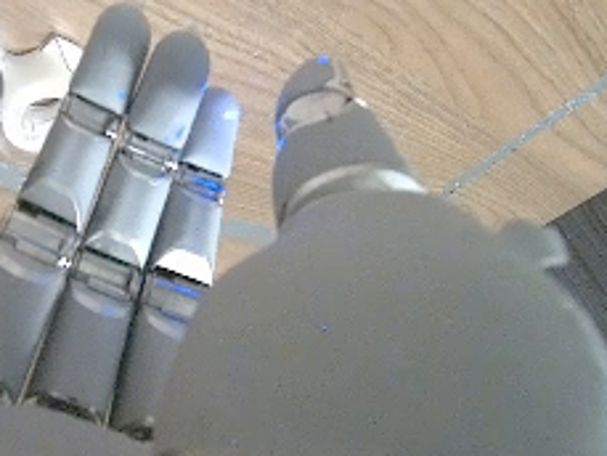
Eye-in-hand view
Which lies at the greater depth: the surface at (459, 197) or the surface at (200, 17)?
the surface at (459, 197)
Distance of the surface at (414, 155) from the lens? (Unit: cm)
49.5 cm
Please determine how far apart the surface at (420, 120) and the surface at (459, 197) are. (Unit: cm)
16.1 cm
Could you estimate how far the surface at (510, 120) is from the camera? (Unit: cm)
51.5 cm
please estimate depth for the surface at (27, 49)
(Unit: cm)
24.5 cm
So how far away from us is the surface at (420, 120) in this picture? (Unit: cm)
45.6 cm
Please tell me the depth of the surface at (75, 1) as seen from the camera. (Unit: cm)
24.1 cm
